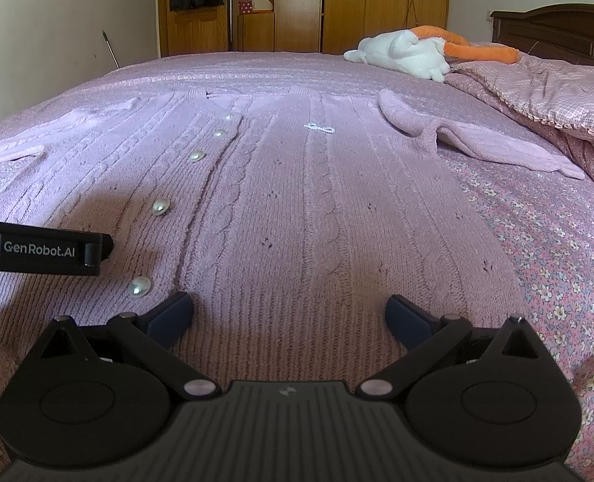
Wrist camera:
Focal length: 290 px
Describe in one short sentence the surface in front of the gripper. It is a bed covered with a pinkish-purple floral bedspread.
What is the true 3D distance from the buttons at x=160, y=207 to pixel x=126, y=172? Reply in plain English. The buttons at x=160, y=207 and pixel x=126, y=172 sit about 0.077 meters from each other.
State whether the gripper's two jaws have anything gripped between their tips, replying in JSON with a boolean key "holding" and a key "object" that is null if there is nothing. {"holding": false, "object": null}
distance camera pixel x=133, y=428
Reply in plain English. Pixel x=133, y=428 lies at roughly 0.040 meters from the camera.
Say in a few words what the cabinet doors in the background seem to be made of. Varnished wood
